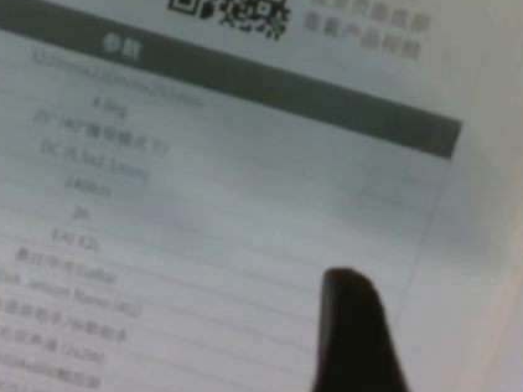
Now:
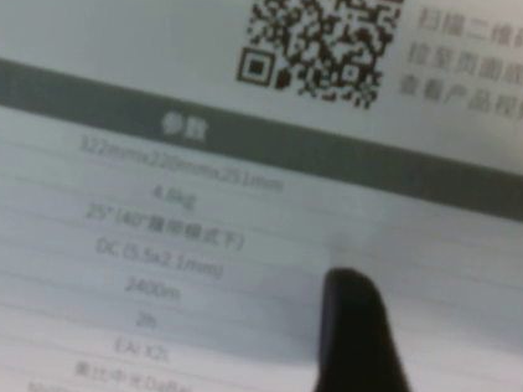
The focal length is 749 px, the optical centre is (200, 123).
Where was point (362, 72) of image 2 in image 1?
[273, 8]
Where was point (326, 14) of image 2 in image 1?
out of view
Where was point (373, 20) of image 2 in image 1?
out of view
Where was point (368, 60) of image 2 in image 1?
out of view
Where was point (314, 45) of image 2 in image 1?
out of view
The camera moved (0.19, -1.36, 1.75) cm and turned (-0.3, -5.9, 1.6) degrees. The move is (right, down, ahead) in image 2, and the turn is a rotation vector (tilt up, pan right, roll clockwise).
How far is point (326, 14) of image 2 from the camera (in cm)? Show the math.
In image 1: out of view, so can't triangulate
Depth by eye ≈ 12.0 cm
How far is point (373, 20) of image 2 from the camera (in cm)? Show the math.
In image 1: out of view, so can't triangulate
Depth by eye ≈ 12.0 cm
